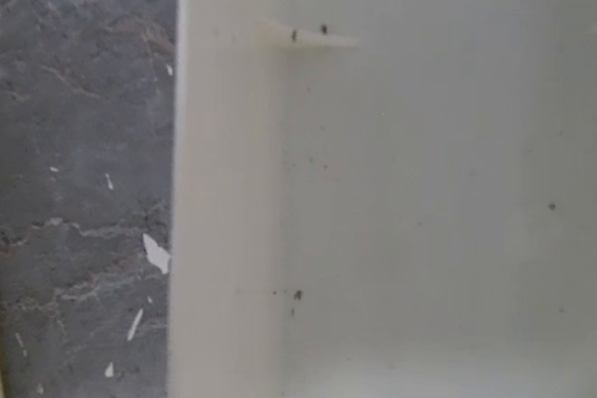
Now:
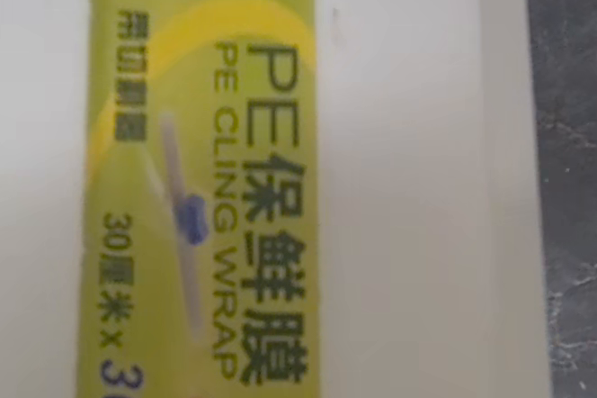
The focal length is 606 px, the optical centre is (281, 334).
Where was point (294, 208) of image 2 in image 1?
out of view
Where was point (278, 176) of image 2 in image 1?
out of view
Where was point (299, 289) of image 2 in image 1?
out of view
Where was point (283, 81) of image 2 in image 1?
out of view
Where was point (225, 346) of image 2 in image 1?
out of view
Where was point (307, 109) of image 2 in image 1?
out of view
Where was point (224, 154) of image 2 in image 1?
out of view
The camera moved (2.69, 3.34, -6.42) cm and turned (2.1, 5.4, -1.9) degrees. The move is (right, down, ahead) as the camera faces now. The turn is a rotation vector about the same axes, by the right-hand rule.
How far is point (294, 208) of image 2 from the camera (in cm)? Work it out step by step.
Same point in image 1: out of view, so can't triangulate
Depth: about 7.4 cm
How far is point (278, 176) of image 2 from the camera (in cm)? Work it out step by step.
Same point in image 1: out of view, so can't triangulate
Depth: about 7.5 cm
